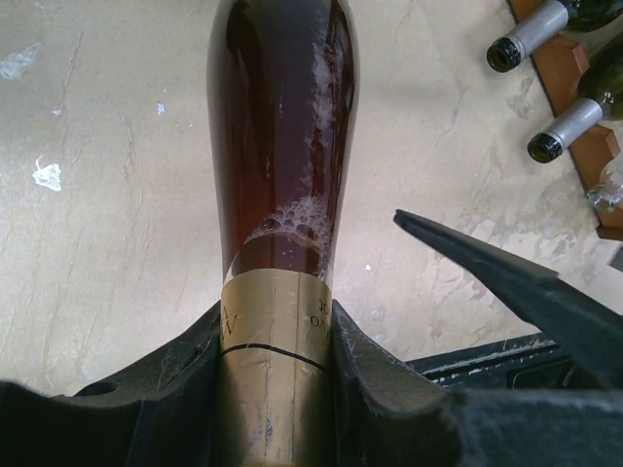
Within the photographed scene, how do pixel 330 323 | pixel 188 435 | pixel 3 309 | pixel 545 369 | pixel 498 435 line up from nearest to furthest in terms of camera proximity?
pixel 498 435, pixel 188 435, pixel 330 323, pixel 3 309, pixel 545 369

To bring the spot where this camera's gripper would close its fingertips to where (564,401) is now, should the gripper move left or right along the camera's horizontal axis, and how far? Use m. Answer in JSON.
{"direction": "right", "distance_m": 0.031}

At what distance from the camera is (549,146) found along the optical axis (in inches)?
15.19

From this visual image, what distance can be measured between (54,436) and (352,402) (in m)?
0.044

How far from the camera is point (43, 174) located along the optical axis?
10.42 inches

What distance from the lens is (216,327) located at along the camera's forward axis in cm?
11.1

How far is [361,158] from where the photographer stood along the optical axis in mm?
356

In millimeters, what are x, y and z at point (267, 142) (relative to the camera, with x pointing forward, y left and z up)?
(123, 13, 27)

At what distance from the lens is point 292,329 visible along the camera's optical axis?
100 mm

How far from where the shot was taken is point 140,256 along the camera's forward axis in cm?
29.5

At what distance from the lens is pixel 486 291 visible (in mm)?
434

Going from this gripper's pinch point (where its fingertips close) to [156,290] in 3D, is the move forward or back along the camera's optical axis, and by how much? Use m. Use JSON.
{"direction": "forward", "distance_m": 0.155}

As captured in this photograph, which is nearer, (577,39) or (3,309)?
(3,309)

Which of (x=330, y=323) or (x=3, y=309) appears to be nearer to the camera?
(x=330, y=323)

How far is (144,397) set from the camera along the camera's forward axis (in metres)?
0.064

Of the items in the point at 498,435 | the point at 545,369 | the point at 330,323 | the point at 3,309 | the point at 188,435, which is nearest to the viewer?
the point at 498,435

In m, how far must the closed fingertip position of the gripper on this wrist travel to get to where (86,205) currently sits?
0.196

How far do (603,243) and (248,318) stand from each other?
0.539m

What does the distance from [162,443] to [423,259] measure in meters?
0.354

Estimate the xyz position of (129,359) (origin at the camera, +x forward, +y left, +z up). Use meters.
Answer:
(0.301, 0.133, -0.092)

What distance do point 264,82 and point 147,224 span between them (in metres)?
0.202

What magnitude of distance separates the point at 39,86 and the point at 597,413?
12.42 inches

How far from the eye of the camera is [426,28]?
14.38 inches

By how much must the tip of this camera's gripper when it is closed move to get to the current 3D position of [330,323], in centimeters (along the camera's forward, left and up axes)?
(-3.5, -1.6, 0.2)

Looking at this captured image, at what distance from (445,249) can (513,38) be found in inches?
11.85

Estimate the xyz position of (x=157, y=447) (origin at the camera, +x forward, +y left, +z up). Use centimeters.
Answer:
(6.4, 2.4, -3.3)
